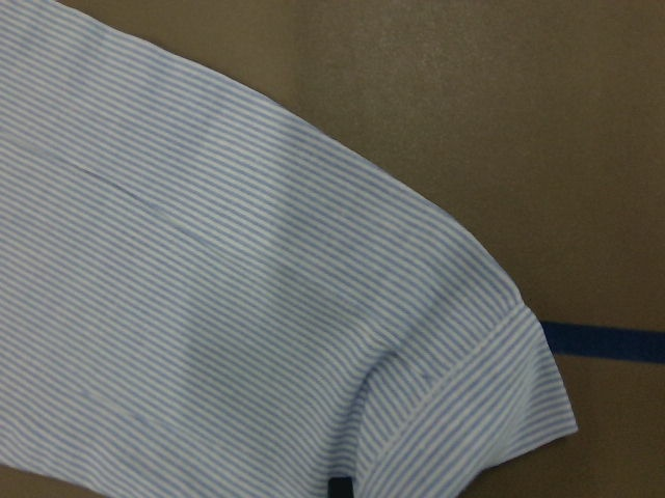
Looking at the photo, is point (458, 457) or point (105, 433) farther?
point (105, 433)

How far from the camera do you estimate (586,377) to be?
0.152m

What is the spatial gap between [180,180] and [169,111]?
0.025 m

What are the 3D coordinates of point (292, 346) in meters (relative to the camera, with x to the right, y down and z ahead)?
(-0.014, 0.033, 0.161)

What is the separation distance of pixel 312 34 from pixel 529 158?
85mm

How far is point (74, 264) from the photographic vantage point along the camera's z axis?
170mm

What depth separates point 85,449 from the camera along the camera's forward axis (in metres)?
0.164

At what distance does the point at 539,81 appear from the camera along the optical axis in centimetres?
16.0

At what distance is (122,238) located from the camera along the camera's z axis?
0.169 m

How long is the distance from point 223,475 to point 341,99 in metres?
0.133

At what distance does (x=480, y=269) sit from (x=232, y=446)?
101mm

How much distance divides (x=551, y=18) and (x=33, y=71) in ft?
0.606

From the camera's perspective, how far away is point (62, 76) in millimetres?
175

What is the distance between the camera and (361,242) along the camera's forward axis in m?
0.161

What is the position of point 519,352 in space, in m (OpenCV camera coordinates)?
(0.058, 0.033, 0.150)

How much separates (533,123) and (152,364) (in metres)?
0.152

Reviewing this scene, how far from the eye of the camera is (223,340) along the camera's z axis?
163 millimetres

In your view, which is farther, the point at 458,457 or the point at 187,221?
the point at 187,221

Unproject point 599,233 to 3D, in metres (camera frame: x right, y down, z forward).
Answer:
(0.086, -0.004, 0.155)

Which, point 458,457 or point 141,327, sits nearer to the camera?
point 458,457

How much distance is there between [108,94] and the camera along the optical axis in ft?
0.568
